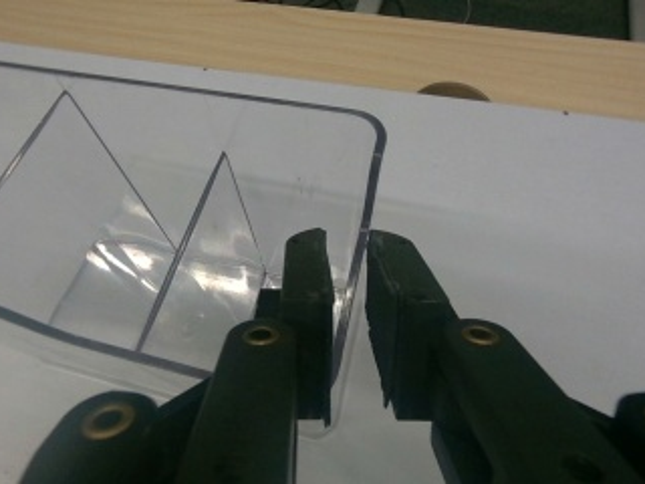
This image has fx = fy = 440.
Seen from the camera, the spot at (7,388) lies at a depth of 17 cm.
The nearer to the camera, of the spot at (246,57) and the spot at (488,275), is the spot at (488,275).
Along the camera's viewing axis, the spot at (49,49) is 28 cm out.
Seen from the camera, the spot at (527,184) lies at a depth of 21 cm.
The spot at (545,124) sits 23 cm from the camera.
